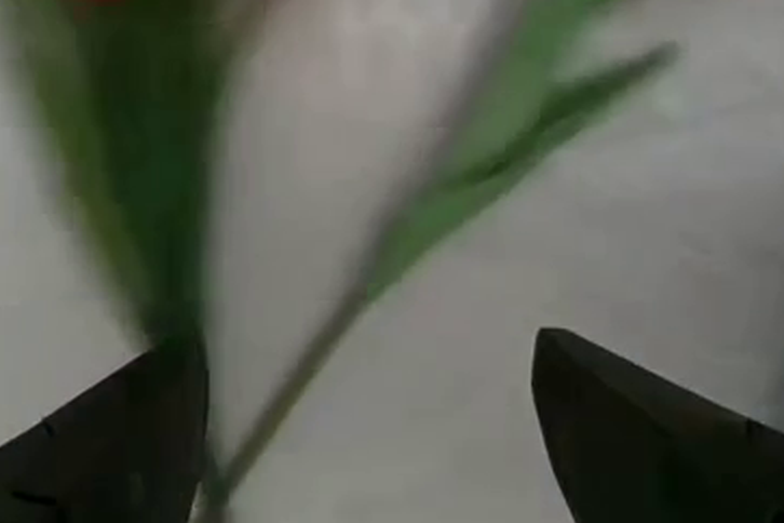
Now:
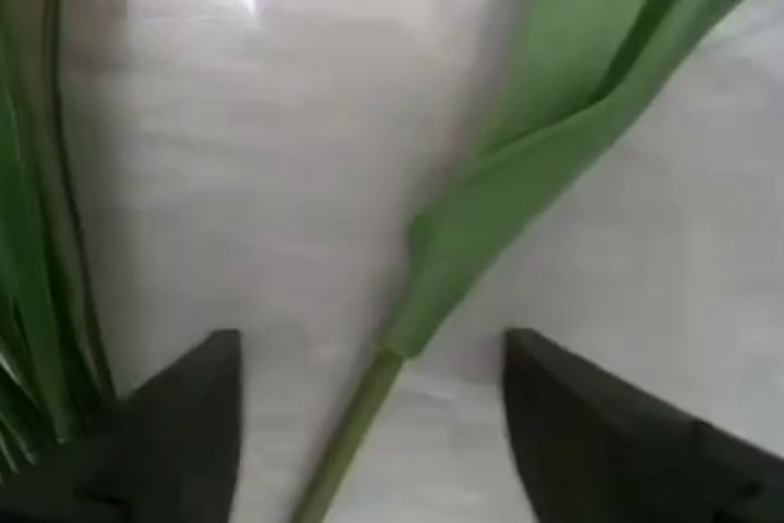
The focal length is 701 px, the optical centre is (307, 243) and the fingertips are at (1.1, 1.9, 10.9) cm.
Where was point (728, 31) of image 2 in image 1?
[570, 153]
